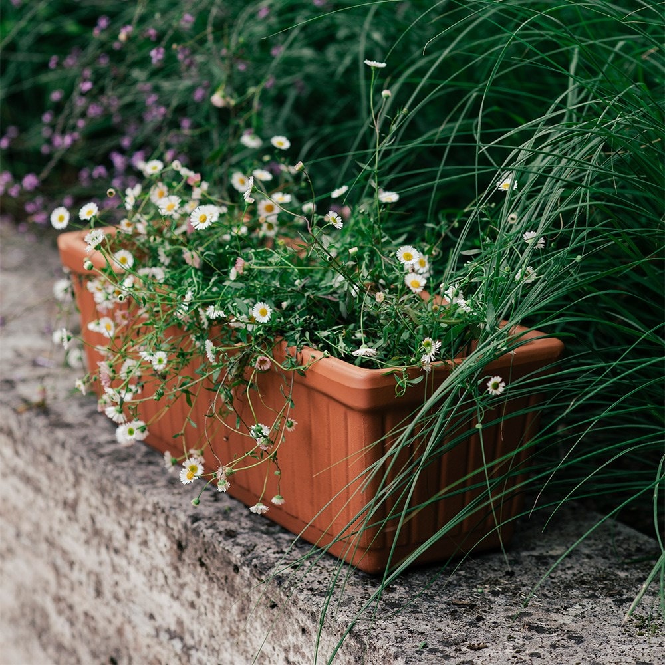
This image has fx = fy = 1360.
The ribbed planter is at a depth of 0.936 m.
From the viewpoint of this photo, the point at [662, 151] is 0.951 m away.
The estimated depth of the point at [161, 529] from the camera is 1.100 m.
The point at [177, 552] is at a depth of 1.088 m.
